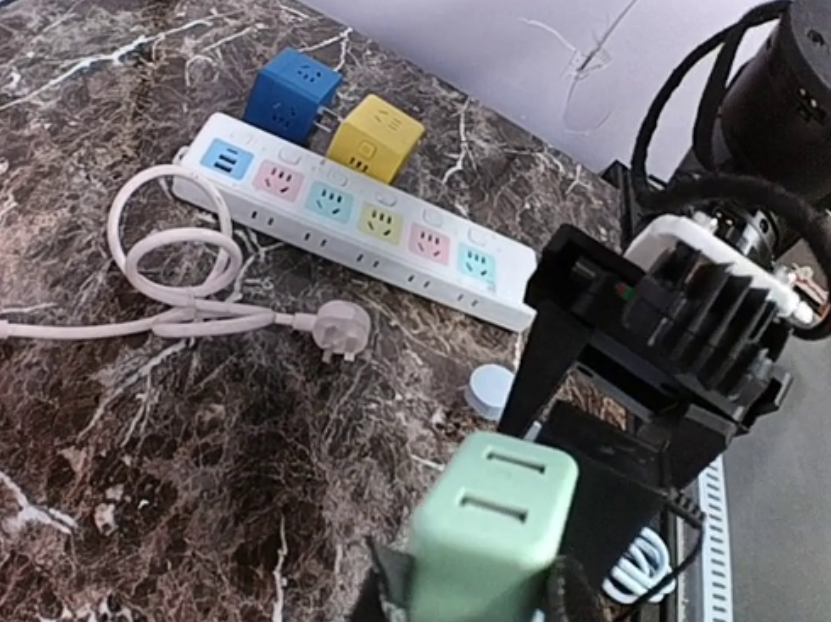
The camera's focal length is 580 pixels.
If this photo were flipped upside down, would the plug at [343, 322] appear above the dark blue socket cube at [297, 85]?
yes
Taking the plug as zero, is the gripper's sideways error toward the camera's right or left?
right
